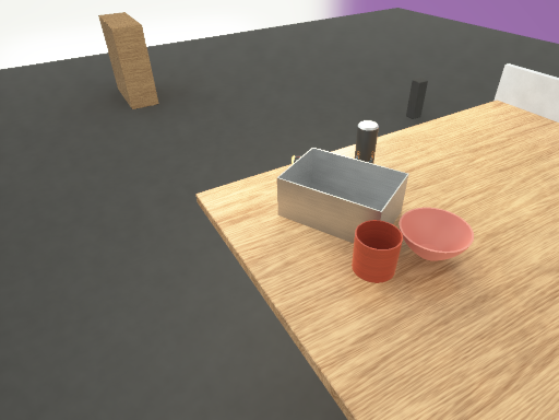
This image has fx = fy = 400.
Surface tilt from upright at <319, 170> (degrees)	0
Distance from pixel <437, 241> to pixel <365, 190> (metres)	0.210
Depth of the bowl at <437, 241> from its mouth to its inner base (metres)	0.062
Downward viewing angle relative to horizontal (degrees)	37
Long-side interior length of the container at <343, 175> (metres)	0.239
